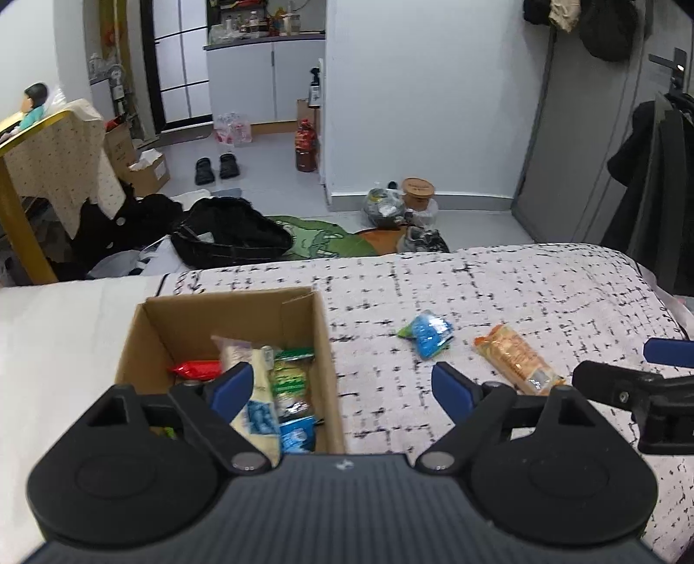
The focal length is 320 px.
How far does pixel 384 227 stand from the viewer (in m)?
1.265

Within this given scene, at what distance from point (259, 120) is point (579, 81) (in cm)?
208.8

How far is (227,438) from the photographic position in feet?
0.215

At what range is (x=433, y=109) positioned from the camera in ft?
3.737

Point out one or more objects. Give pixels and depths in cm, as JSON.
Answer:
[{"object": "black bag", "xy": [229, 236], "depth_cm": 92.9}, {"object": "blue packet", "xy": [427, 332], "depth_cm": 31.7}, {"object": "orange packet", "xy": [516, 360], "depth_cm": 28.6}, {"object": "open cardboard box", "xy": [323, 346], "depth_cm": 21.4}]

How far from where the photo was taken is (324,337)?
219 mm

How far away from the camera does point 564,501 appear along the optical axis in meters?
0.039

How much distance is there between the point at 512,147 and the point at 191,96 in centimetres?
260.7

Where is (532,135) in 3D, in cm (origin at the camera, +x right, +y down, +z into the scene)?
(88.2, -71.6, 119.1)

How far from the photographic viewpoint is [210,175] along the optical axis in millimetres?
1592

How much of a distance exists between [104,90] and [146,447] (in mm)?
2901

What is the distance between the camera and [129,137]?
54.33 inches

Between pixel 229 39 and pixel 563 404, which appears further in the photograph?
pixel 229 39

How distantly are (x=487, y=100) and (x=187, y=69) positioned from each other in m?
2.473

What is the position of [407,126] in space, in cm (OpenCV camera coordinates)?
(26.5, -67.2, 119.9)

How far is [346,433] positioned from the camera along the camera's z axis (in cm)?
26.6

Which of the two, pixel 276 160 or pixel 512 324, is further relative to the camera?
pixel 276 160

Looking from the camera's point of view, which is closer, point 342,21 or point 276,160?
point 342,21
